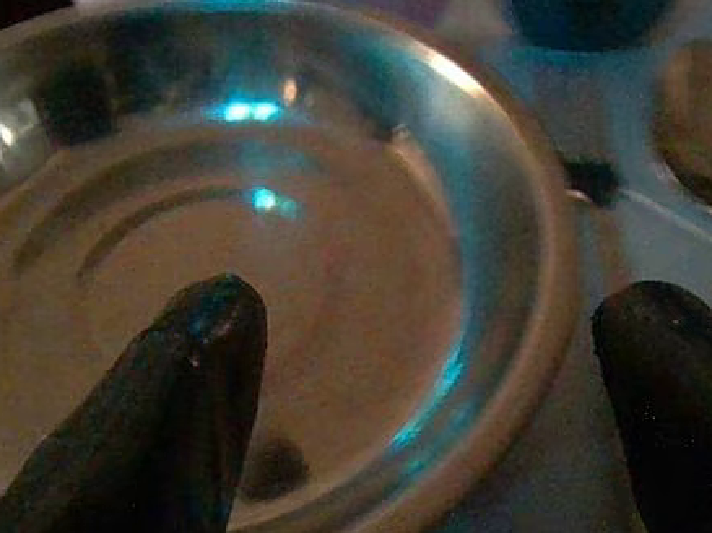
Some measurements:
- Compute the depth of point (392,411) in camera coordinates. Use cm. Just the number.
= 12.1
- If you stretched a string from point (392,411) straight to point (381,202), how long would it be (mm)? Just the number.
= 57
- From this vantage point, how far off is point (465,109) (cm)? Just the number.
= 14.5
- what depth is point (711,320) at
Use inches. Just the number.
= 3.1
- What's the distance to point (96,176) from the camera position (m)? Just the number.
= 0.171
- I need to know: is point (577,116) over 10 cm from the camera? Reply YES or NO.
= YES.
